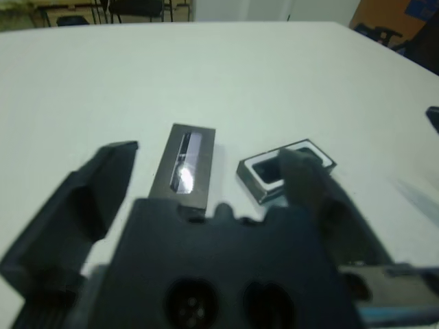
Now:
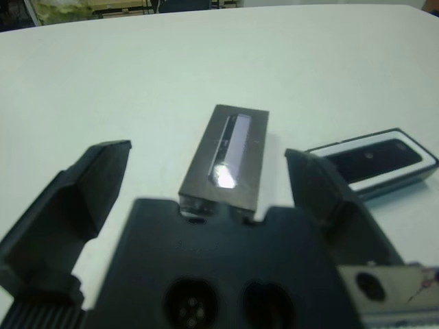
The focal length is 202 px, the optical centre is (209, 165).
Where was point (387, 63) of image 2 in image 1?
[309, 82]
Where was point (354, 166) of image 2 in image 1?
[276, 169]
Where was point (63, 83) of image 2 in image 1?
[21, 100]
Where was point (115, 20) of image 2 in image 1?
[68, 31]
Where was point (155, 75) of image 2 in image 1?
[115, 92]
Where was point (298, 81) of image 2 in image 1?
[240, 99]
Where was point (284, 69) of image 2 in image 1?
[229, 88]
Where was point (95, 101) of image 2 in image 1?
[58, 118]
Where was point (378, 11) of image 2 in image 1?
[308, 31]
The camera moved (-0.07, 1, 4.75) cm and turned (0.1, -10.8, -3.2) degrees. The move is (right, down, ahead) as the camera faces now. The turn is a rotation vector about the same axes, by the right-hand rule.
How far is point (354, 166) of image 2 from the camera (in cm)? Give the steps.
Same point in image 1: (276, 169)
Lens distortion: small
Corrected for the turn = (276, 169) rotated by (-0.1, 10.8, 3.2) degrees = (321, 175)
Parallax in x = 321 - 354 = -33 px
Pixels from centre = 321 - 209 = 112 px
Depth = (focal length × move right - pixels from centre × move ahead) / parallax = (202 × (-0.07) - 112 × 4.75) / (-33) = (-14.14 - 532) / (-33) = -546.14 / (-33) = 16.5 cm
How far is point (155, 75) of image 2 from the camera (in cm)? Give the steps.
Same point in image 1: (115, 92)
Lens distortion: small
Corrected for the turn = (115, 92) rotated by (-0.1, 10.8, 3.2) degrees = (162, 93)
Parallax in y = 93 - 75 = 18 px
Pixels from centre = 93 - 165 = -72 px
Depth = (focal length × move down - pixels from centre × move ahead) / parallax = (202 × 1 - (-72) × 4.75) / 18 = (202 - (-342)) / 18 = 544 / 18 = 30.2 cm
